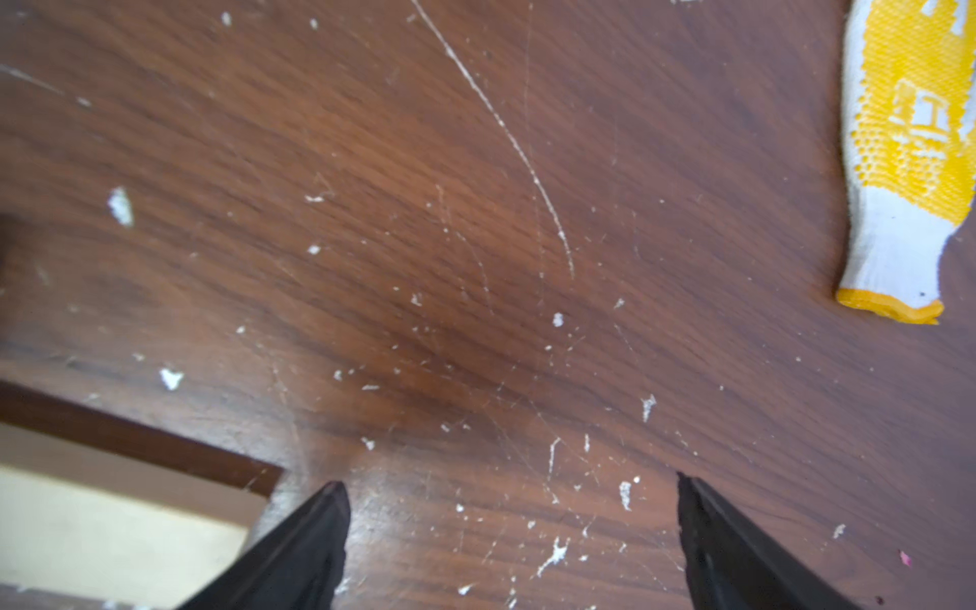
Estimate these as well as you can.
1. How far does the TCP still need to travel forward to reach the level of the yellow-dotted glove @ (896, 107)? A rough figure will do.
Roughly 13 cm ahead of the tips.
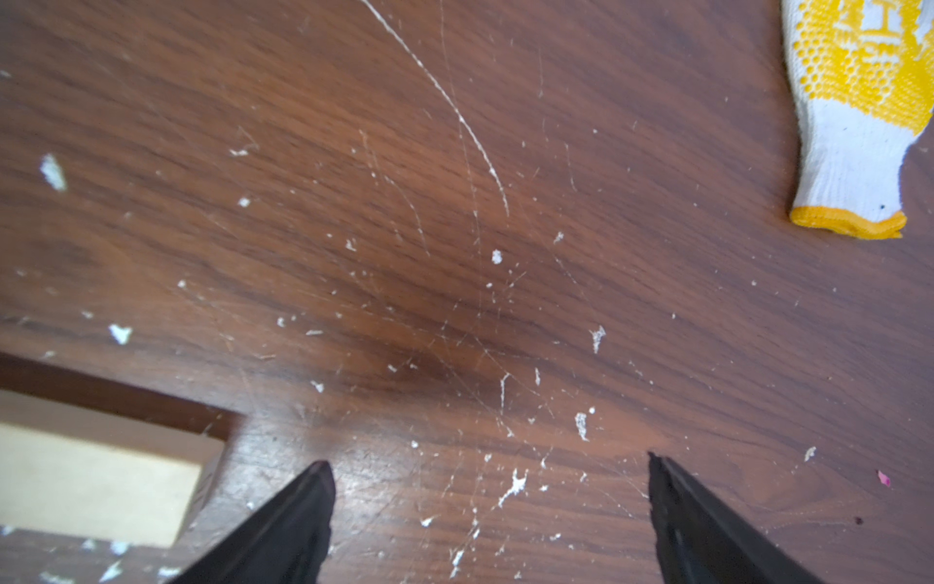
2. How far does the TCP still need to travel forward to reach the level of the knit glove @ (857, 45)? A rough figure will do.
Roughly 13 cm ahead of the tips.
